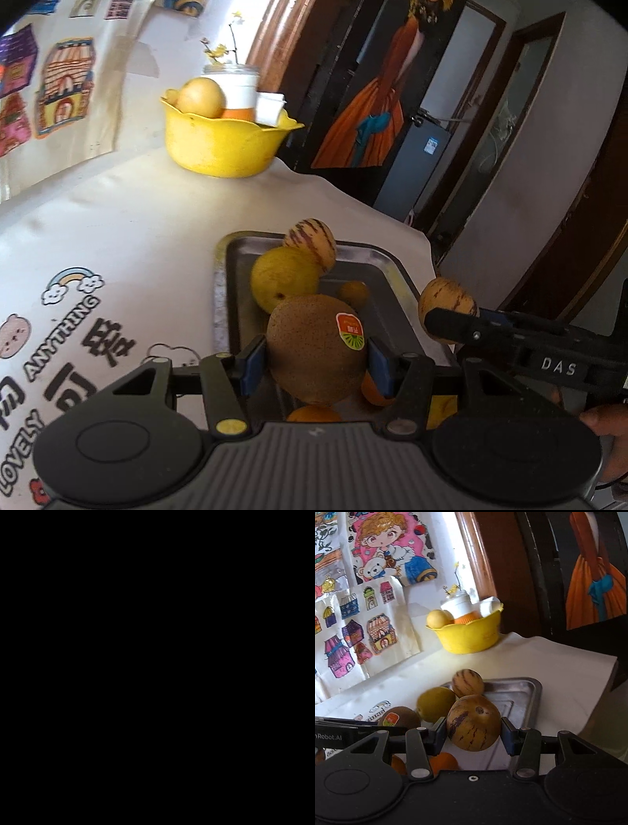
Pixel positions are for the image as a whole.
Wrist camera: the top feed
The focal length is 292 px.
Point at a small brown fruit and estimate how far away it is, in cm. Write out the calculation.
Position in the image: (353, 292)
Endpoints: (342, 284), (366, 302)
Apparent size = sqrt((366 - 342)^2 + (302 - 284)^2) = 30 px
Physical size: about 2.8 cm
Distance from the camera = focal length * physical size / apparent size = 292 * 2.8 / 30 = 27.3 cm
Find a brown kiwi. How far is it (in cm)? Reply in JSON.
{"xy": [314, 345], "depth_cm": 12.8}
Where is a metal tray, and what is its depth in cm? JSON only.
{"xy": [387, 270], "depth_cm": 33.3}
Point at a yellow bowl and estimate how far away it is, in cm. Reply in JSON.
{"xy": [220, 144], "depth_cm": 32.6}
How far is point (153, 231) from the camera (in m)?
0.259
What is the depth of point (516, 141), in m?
1.156
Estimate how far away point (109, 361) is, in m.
0.149
